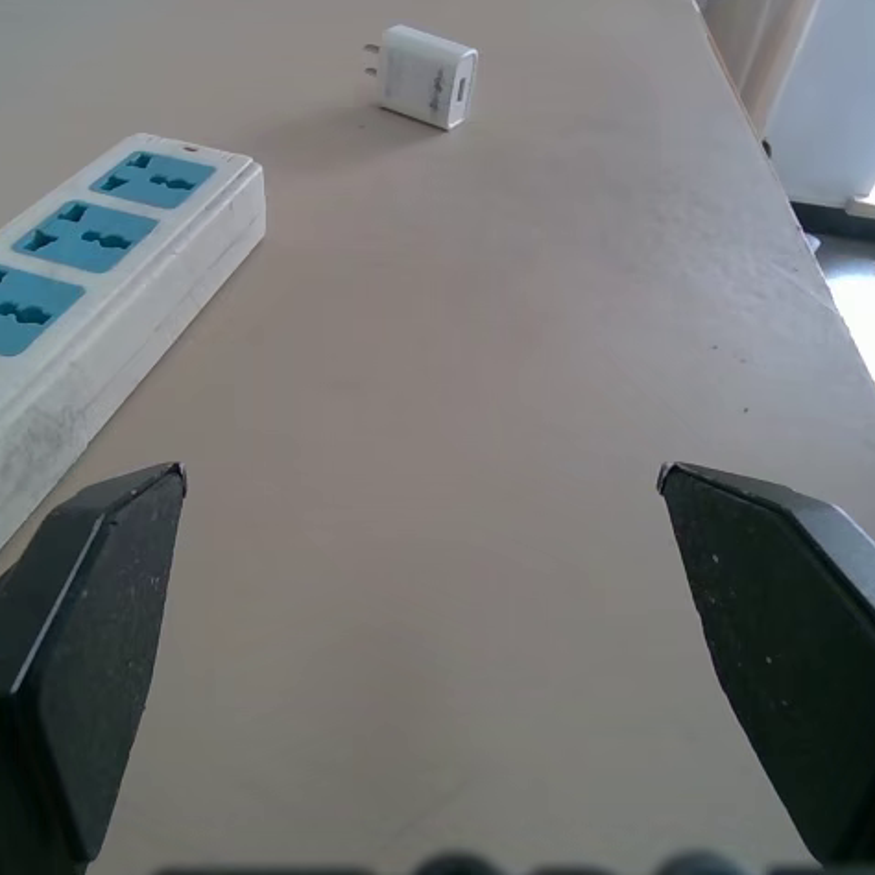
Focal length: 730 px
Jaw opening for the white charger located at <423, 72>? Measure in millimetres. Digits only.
48
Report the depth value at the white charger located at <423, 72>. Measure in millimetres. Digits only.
350
